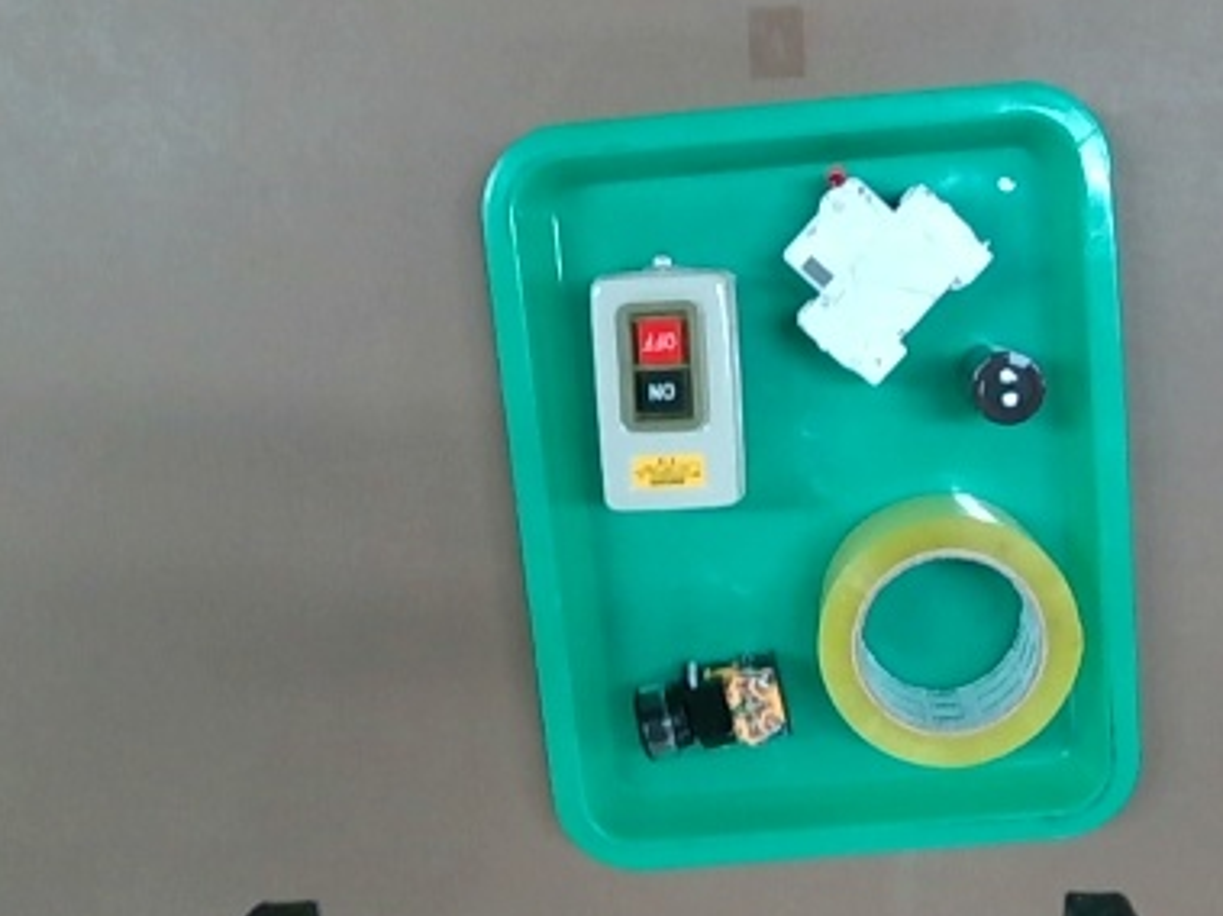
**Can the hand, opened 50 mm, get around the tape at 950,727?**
Nope.

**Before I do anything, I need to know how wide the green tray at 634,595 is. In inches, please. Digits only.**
10.2

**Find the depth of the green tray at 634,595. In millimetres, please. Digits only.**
572

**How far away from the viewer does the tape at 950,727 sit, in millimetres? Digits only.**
537

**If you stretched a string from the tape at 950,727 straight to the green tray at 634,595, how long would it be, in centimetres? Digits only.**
15.3

